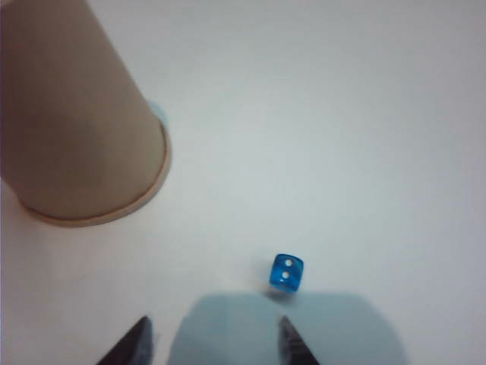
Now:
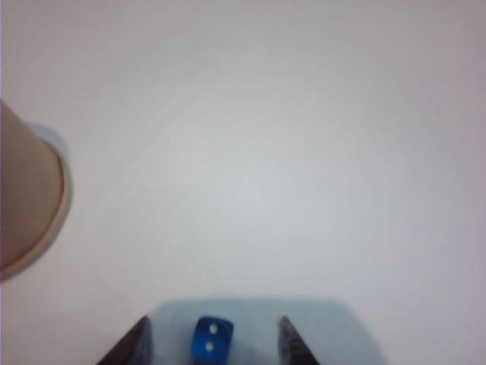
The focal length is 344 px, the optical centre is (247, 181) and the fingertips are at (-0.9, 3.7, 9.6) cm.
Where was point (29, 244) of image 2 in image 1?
[142, 191]
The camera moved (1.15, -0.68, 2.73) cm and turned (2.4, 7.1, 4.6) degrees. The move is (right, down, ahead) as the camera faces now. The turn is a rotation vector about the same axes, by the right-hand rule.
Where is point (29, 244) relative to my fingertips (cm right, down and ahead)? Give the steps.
Same point in image 1: (142, 191)
Lens distortion: small
Corrected for the turn = (142, 191) rotated by (-2.4, -7.1, -4.6) degrees = (95, 217)
Shift in x = 95 - 29 = 66 px
Pixels from centre = 95 - 247 = -152 px
Depth = (focal length * move right - pixels from centre * move ahead) / shift = (344 * 1.15 - (-152) * 2.73) / 66 = (395.6 - (-414.96)) / 66 = 810.56 / 66 = 12.3 cm
Right of the camera = (x - centre x) * depth / focal length = (29 - 247) * 12.3 / 344 = -7.8 cm
Down from the camera = (y - centre y) * depth / focal length = (244 - 181) * 12.3 / 344 = 2.3 cm
Offset = (right, down, depth) - fingertips = (-7.8, 2.3, 12.3) - (-0.9, 3.7, 9.6) = (-6.9, -1.4, 2.7) cm
If I closed now, would that point be between the fingertips? no
